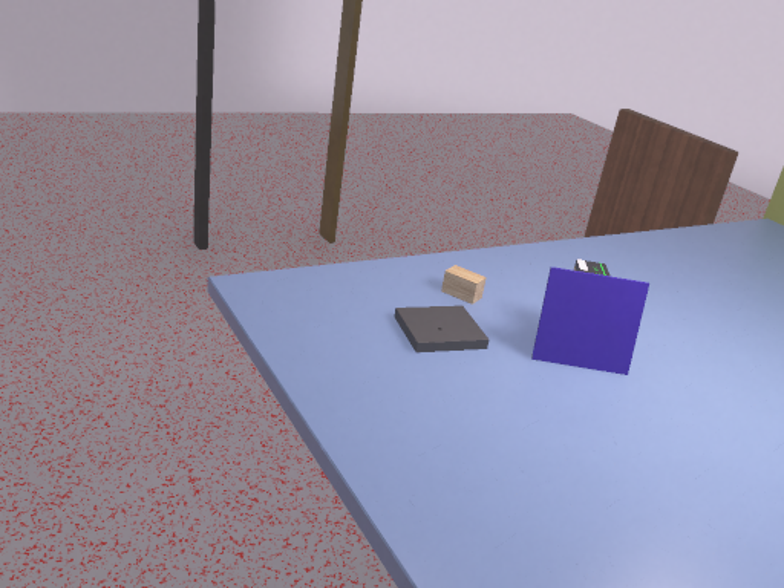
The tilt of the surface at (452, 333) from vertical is 89 degrees.
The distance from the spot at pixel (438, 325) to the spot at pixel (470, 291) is 13.3 cm.
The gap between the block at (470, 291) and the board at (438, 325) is 4.5 cm.
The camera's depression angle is 27 degrees.
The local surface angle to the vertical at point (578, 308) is 14 degrees.
